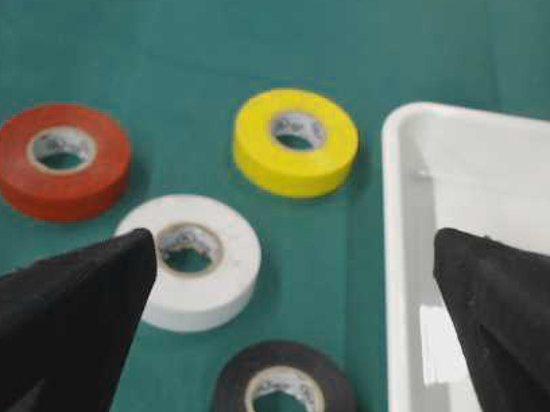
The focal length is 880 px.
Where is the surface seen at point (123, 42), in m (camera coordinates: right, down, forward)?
(-0.096, -0.104, 0.562)

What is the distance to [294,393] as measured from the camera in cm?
41.0

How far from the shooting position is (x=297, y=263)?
466mm

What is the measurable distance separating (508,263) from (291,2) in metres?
0.521

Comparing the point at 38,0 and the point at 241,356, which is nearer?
the point at 241,356

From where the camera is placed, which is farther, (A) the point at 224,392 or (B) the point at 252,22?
(B) the point at 252,22

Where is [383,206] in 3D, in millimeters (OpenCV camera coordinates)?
(57, 0, 455)

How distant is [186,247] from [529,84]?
0.941 feet

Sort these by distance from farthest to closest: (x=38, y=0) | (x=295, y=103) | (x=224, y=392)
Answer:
(x=38, y=0) → (x=295, y=103) → (x=224, y=392)

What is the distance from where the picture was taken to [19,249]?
0.444m

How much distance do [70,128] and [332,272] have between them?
16.3 cm

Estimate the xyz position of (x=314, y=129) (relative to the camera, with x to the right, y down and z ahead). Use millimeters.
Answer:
(24, -45, 521)

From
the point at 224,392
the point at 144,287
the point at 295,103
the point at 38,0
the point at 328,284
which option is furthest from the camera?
the point at 38,0

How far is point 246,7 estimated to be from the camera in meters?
0.609

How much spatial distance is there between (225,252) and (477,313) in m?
0.314

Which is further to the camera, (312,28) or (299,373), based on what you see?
(312,28)

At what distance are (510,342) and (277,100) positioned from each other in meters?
0.415

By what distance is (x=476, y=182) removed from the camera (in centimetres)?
52.3

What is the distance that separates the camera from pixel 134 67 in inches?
21.56

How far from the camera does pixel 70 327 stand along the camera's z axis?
0.117 m

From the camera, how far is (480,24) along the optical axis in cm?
64.2

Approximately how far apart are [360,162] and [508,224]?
0.312ft

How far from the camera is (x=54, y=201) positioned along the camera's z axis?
44.8 cm
